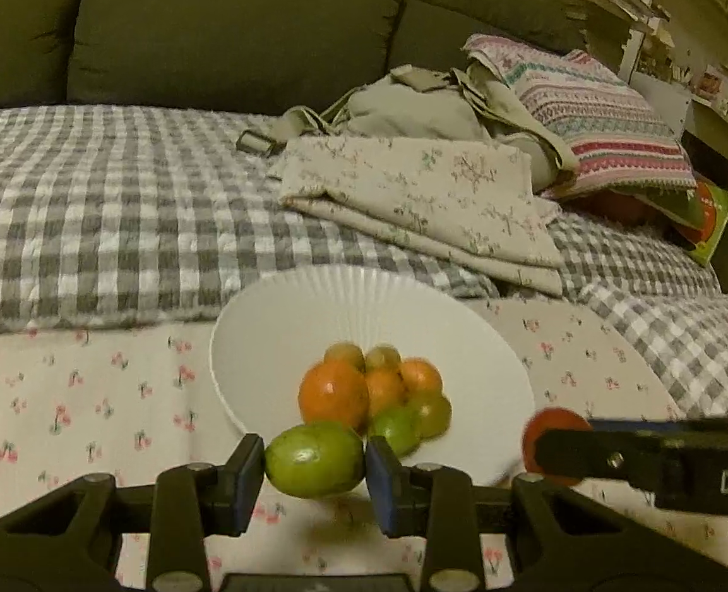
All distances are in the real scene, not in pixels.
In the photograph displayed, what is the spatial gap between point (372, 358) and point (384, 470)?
0.663ft

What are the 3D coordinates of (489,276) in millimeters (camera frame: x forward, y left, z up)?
(447, -122, 20)

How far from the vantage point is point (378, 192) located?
1.502ft

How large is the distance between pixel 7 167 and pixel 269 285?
0.994 feet

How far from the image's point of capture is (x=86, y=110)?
59.7 cm

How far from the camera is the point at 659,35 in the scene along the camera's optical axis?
1.129 metres

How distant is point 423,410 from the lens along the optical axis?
0.904 feet

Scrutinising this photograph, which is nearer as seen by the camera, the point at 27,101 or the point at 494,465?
the point at 494,465

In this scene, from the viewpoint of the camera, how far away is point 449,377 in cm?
33.1

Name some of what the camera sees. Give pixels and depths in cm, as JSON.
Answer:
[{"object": "dark green sofa", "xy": [196, 24], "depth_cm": 66.1}, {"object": "white plate", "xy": [297, 315], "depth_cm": 33.3}, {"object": "green fruit", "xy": [314, 459], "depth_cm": 13.7}, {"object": "checked blanket", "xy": [38, 214], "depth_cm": 30.1}, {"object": "striped pillow", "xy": [593, 113], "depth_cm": 60.4}]

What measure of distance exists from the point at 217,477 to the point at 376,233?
1.093 feet

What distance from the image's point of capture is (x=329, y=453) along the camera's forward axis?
5.43 inches

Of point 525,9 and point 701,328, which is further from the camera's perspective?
point 525,9

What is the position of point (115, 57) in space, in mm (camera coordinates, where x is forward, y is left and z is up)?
(633, 400, 412)

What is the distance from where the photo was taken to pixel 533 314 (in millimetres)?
424

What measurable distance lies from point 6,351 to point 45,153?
27.0 cm

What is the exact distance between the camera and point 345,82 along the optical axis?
76.5 centimetres

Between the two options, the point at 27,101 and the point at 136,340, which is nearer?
the point at 136,340
